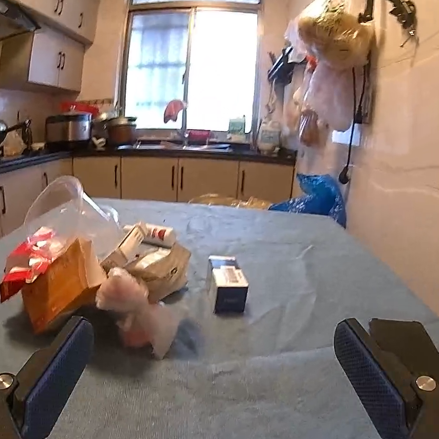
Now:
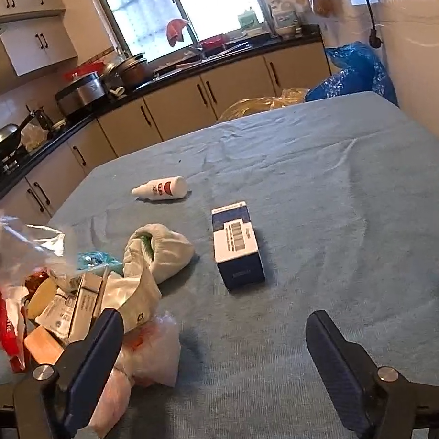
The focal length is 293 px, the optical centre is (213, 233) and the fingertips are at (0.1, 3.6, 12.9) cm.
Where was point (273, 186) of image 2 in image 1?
[246, 259]
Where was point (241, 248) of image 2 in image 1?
[235, 282]
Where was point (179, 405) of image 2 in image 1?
[179, 376]
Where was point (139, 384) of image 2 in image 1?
[141, 355]
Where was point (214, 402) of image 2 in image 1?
[211, 376]
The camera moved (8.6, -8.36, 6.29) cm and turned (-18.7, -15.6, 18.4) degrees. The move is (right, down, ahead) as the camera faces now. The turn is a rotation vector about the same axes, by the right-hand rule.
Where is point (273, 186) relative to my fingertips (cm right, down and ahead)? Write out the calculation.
In image 1: (246, 259)
Lens distortion: small
With the camera's turn undone = (246, 259) rotated by (18.7, 15.6, -18.4) degrees = (324, 134)
Parallax in y = 134 - 186 = -52 px
Pixels from centre = 134 - 233 = -99 px
Depth = (focal length * move down - pixels from centre * move ahead) / parallax = (293 * (-8.36) - (-99) * 6.29) / (-52) = (-2449.48 - (-622.71)) / (-52) = -1826.77 / (-52) = 35.1 cm
Right of the camera: about 7.4 cm
Down from the camera: about -5.9 cm
Offset = (right, down, depth) - fingertips = (7.4, -5.9, 35.1) - (0.1, 3.6, 12.9) = (7.3, -9.5, 22.2) cm
Would the fingertips close on that exact spot? no
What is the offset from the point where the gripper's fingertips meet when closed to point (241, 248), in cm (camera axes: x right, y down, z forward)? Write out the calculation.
In image 1: (235, 282)
Lens distortion: small
With the camera's turn undone = (235, 282) rotated by (18.7, 15.6, -18.4) degrees = (318, 163)
Parallax in y = 163 - 248 = -85 px
Pixels from centre = 163 - 233 = -70 px
Depth = (focal length * move down - pixels from centre * move ahead) / parallax = (293 * (-8.36) - (-70) * 6.29) / (-85) = (-2449.48 - (-440.3)) / (-85) = -2009.18 / (-85) = 23.6 cm
Right of the camera = (x - centre x) * depth / focal length = (241 - 213) * 23.6 / 293 = 2.3 cm
Down from the camera = (y - centre y) * depth / focal length = (248 - 233) * 23.6 / 293 = 1.2 cm
Offset = (right, down, depth) - fingertips = (2.3, 1.2, 23.6) - (0.1, 3.6, 12.9) = (2.2, -2.4, 10.7) cm
Would the fingertips close on that exact spot? no
